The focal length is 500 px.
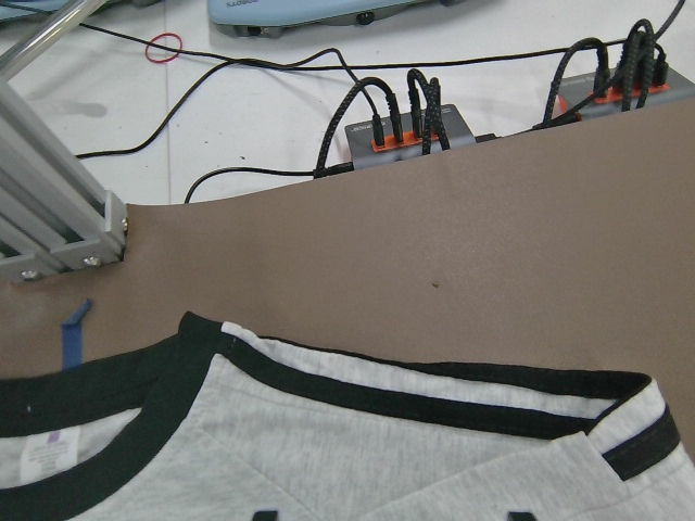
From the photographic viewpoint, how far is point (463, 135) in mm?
383

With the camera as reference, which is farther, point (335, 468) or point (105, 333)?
point (105, 333)

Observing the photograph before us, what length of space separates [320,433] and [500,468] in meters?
0.076

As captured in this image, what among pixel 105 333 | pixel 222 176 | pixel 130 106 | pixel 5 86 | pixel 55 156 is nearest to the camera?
pixel 5 86

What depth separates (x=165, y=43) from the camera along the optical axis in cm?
51.7

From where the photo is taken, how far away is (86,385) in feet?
0.792

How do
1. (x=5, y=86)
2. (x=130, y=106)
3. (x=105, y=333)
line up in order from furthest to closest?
(x=130, y=106) → (x=105, y=333) → (x=5, y=86)

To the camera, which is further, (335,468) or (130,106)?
(130,106)

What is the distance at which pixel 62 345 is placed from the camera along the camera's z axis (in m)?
0.255

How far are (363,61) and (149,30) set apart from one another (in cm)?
23.8

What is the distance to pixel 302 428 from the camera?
0.222 m

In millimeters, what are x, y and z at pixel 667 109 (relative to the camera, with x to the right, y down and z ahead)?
(183, -86, 287)

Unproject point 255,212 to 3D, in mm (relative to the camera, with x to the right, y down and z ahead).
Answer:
(-52, -26, 282)

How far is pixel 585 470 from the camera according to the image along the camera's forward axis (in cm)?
18.8

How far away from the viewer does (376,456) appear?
0.215 meters

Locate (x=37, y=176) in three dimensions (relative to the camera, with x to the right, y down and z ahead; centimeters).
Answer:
(-13.0, -3.5, 20.9)

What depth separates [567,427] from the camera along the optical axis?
0.687 feet

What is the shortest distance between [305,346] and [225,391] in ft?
0.137

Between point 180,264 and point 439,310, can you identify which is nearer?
point 439,310

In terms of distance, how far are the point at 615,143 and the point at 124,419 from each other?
0.293 m

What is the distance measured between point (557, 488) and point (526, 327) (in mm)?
72

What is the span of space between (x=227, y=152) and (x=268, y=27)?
140 millimetres

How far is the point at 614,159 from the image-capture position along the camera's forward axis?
0.275 m
